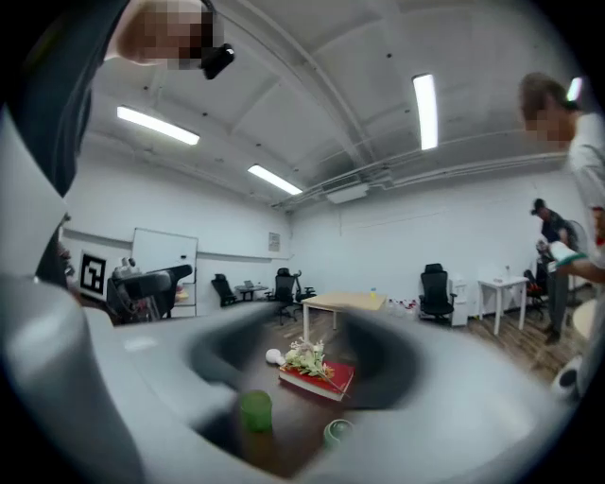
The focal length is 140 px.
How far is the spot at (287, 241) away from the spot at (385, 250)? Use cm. 301.2
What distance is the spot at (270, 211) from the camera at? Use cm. 444.3
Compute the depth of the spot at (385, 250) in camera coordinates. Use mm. 2937
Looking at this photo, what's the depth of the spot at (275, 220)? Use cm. 455.2
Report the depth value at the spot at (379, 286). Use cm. 288.7
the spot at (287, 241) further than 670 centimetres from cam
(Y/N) N.
